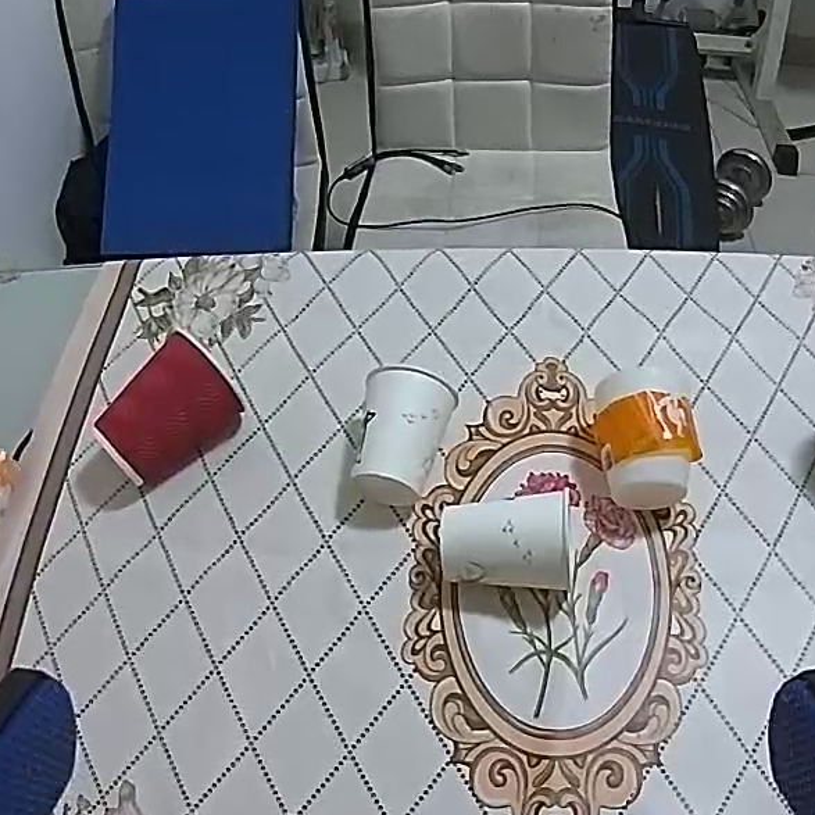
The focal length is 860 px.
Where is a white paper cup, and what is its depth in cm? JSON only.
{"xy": [401, 435], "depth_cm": 63.2}
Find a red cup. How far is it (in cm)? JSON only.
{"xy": [168, 426], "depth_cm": 65.5}
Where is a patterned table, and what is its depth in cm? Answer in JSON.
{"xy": [271, 800], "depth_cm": 53.2}
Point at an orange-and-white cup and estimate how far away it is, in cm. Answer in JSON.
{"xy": [644, 435], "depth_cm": 60.9}
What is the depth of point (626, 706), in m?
0.557
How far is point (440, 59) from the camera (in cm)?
131.1
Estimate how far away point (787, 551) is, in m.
0.618
